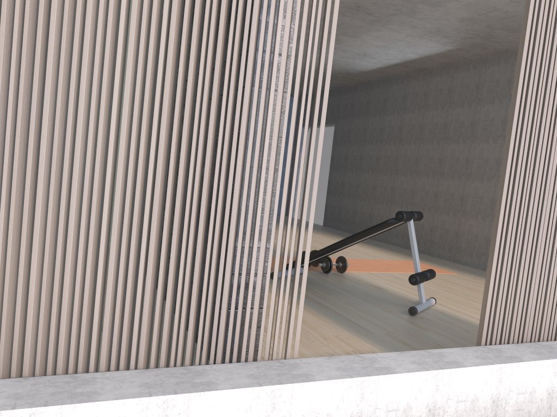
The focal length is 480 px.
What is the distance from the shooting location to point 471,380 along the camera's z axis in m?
1.86

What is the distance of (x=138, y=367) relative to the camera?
4.99 feet

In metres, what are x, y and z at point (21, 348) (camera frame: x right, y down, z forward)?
(-0.74, 0.40, 1.39)

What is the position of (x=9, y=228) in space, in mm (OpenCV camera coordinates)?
(-740, 55, 1328)

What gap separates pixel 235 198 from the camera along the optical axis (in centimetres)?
159

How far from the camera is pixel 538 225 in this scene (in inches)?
88.7

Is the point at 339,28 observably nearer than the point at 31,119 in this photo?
No

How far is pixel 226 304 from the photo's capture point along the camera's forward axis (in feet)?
5.30

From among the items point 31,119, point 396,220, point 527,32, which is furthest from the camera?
point 396,220

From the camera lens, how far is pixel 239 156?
5.20ft

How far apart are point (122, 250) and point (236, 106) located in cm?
58

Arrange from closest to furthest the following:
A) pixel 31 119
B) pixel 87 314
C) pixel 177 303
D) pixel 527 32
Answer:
pixel 31 119
pixel 87 314
pixel 177 303
pixel 527 32

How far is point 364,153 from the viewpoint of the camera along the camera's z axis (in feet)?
28.4

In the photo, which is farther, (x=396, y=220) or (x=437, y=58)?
(x=437, y=58)

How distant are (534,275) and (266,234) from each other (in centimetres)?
140

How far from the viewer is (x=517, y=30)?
524cm

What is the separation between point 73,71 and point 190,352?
939 millimetres

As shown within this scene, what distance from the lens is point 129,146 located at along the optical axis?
4.80 ft

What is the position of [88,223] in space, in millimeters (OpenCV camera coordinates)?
(-563, 44, 1434)

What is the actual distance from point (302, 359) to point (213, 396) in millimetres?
425

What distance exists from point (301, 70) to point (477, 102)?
5466mm

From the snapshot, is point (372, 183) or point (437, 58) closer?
point (437, 58)

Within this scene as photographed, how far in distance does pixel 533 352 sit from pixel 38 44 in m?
2.22
